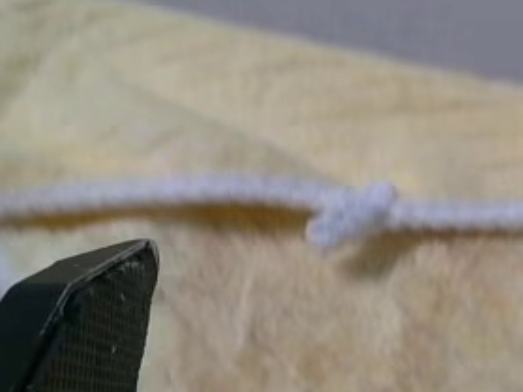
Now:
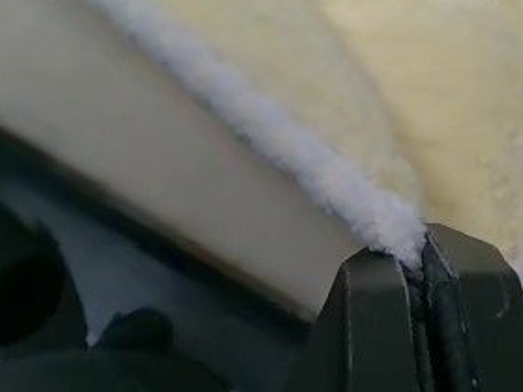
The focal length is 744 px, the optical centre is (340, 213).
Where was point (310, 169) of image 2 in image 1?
moved
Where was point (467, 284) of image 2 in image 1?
on the gripper
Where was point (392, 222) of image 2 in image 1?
moved
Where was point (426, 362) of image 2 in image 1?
on the gripper
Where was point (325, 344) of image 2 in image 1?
on the gripper
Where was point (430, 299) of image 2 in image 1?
on the gripper
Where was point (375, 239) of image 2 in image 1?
moved
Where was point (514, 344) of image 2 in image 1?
on the gripper
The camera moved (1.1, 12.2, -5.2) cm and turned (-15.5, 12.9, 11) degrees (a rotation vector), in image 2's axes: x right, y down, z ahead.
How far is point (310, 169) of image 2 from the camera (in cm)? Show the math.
In image 1: it moved, so can't triangulate
Depth ~ 9.9 cm
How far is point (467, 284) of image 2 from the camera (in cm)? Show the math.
In image 1: it moves with the camera, so can't triangulate
Depth ~ 7.5 cm
